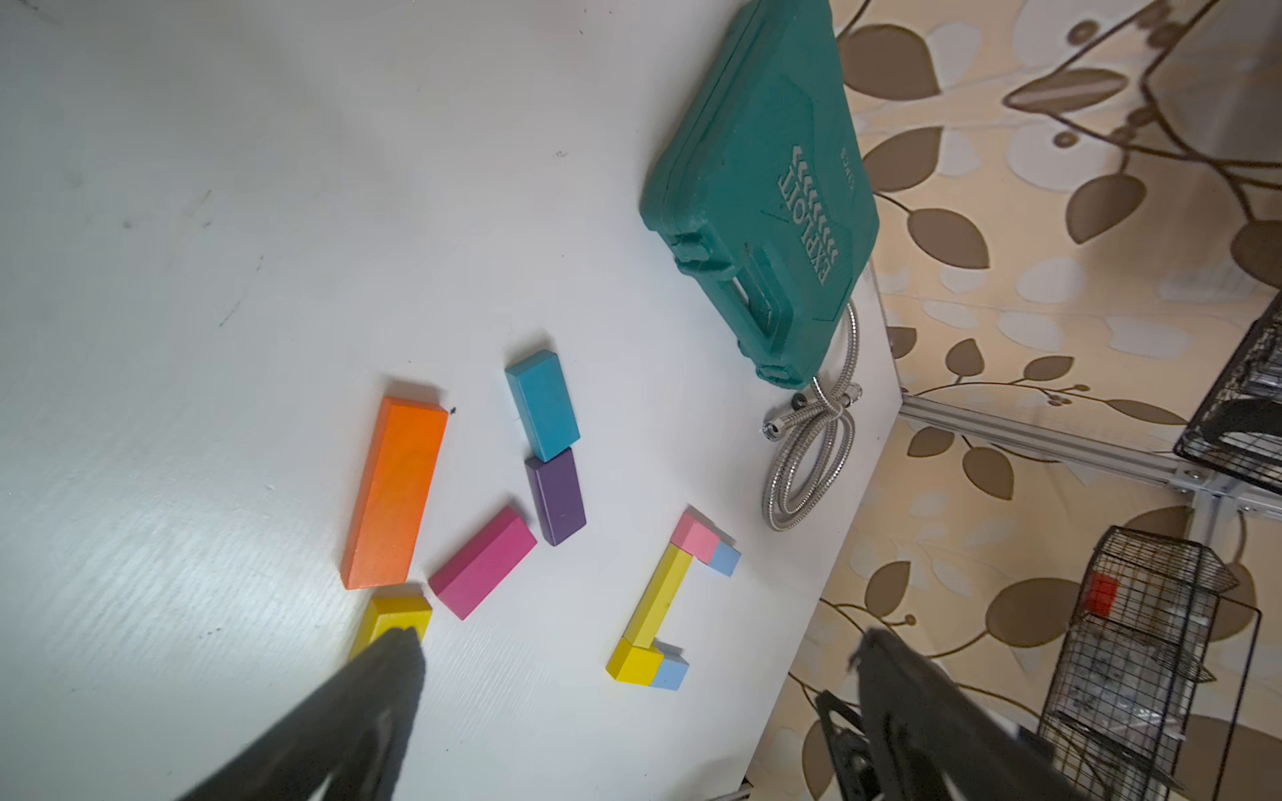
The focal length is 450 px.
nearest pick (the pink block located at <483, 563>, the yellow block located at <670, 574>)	The pink block
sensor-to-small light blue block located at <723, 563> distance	47.3 cm
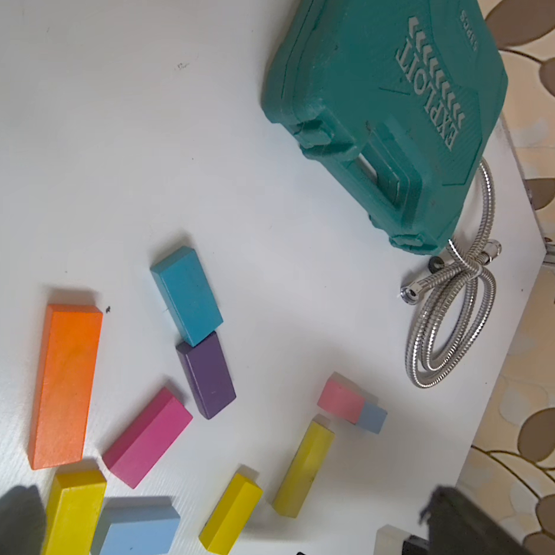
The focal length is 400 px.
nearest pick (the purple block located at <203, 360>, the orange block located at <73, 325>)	The orange block
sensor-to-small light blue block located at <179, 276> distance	26.0 cm
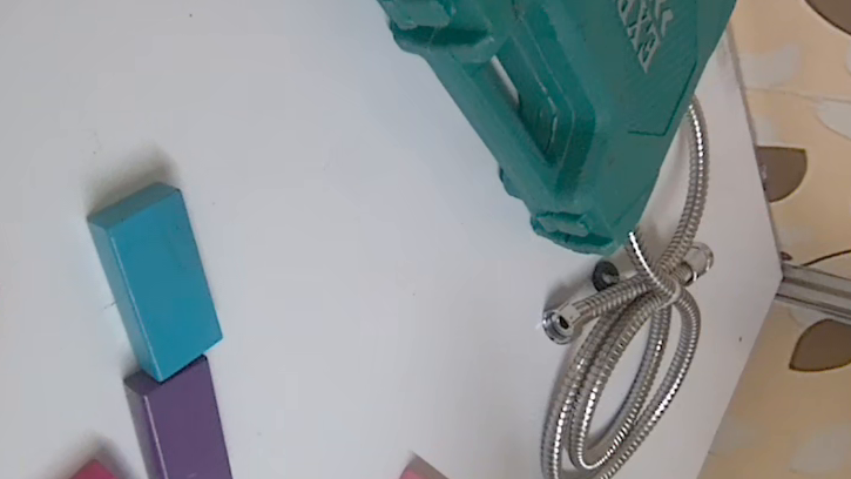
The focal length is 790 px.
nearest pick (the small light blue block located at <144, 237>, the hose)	The small light blue block
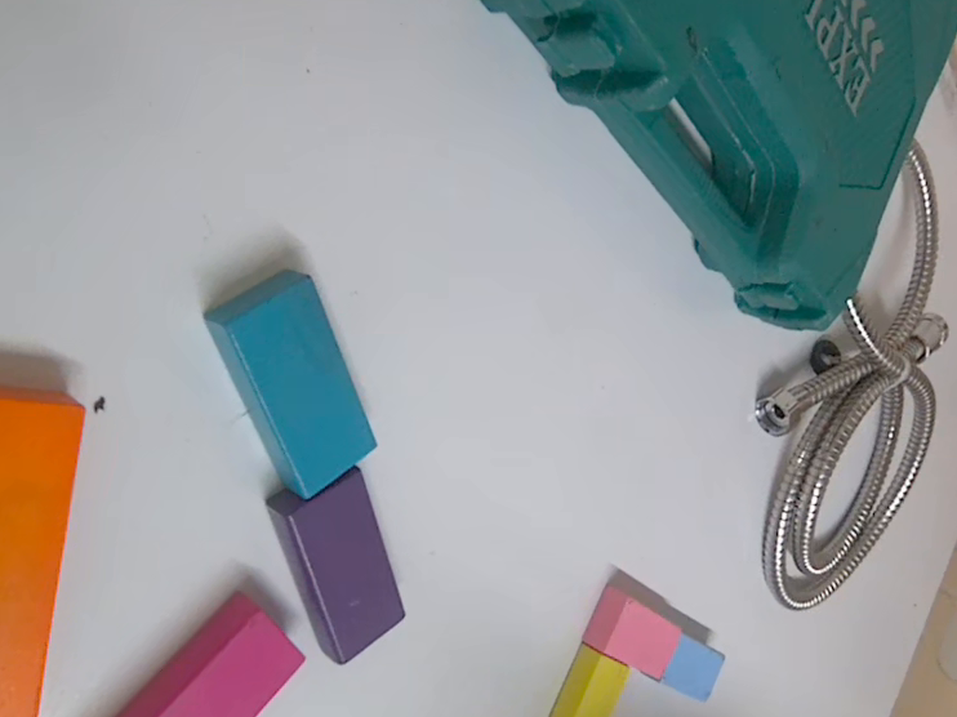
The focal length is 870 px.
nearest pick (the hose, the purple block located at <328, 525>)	The purple block
